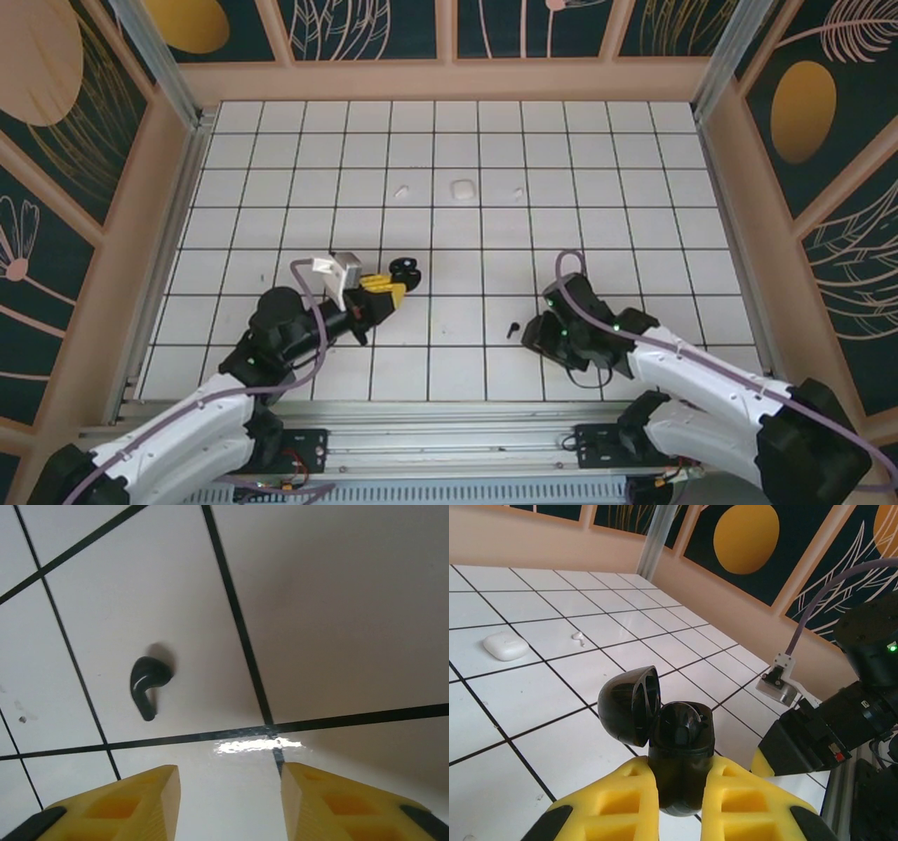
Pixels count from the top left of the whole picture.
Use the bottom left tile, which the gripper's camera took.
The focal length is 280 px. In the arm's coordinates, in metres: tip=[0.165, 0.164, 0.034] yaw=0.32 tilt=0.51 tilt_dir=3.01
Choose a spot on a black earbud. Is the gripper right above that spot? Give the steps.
Black earbud: pixel (147, 686)
Spot straight below the gripper: (257, 745)
Gap right in the picture ≈ -0.046 m
Gap up in the picture ≈ 0.024 m
Picture right, in the arm's axes = (cos(yaw), sin(yaw)) = (cos(0.32), sin(0.32)) = (0.949, 0.315)
Picture up, in the arm's axes = (-sin(yaw), cos(yaw)) = (-0.315, 0.949)
Move = gap right × picture right + gap up × picture up = -0.046 × (0.949, 0.315) + 0.024 × (-0.315, 0.949) = (-0.051, 0.008) m
New position = tip + move = (0.165, 0.164) + (-0.051, 0.008) = (0.114, 0.172) m
Length of the move = √((-0.051)² + 0.008²) = 0.052 m
Lined up (within 0.02 m)? 0.052 ≥ 0.02, so no
